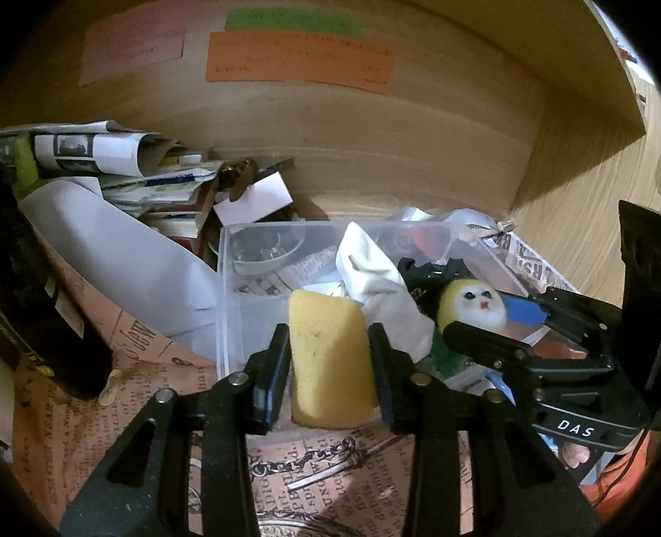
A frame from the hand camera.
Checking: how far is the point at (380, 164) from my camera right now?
That's 308 mm.
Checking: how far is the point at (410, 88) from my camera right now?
That's 243 mm.
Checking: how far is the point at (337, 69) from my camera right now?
That's 216 mm.
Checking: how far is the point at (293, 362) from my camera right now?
That's 94 mm.
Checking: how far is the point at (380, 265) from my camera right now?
That's 152 mm.
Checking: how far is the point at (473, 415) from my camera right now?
That's 62 mm.
